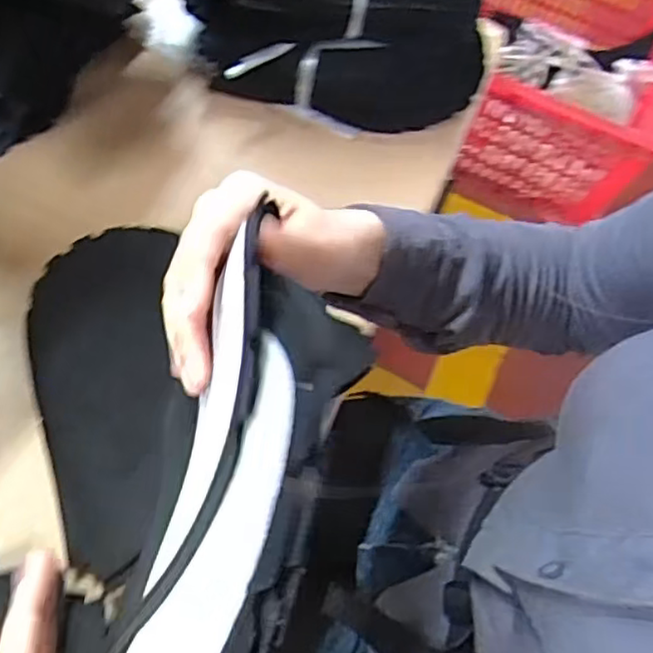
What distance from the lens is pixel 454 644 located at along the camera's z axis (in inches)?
16.84

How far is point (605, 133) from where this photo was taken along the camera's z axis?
83.7cm

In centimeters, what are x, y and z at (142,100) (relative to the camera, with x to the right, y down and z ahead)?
(-18.0, -22.0, 60.6)

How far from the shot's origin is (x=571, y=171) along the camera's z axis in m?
0.91

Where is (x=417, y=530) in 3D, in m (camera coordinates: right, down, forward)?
(0.059, 0.145, 0.514)

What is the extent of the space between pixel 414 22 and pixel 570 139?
1.257 feet

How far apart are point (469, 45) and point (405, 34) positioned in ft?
0.26

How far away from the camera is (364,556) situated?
1.851 feet

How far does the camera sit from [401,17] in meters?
0.56

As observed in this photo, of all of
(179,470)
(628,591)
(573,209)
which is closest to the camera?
(628,591)

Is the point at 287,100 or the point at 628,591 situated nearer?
the point at 628,591

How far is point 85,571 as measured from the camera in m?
0.43

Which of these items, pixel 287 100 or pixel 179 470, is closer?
pixel 179 470

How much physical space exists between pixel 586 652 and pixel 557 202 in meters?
0.76

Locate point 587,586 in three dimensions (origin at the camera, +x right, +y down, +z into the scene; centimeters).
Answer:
(9.5, 9.7, 28.7)

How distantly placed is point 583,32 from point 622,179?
1.246 feet

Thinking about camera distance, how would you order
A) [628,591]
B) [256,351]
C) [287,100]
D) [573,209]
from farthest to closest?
1. [573,209]
2. [287,100]
3. [628,591]
4. [256,351]

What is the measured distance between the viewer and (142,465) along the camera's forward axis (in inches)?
17.68

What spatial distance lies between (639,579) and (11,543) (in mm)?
365

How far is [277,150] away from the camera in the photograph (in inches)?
24.15

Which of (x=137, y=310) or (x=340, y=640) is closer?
(x=137, y=310)

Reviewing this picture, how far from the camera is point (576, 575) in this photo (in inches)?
11.62

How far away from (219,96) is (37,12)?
0.22 meters
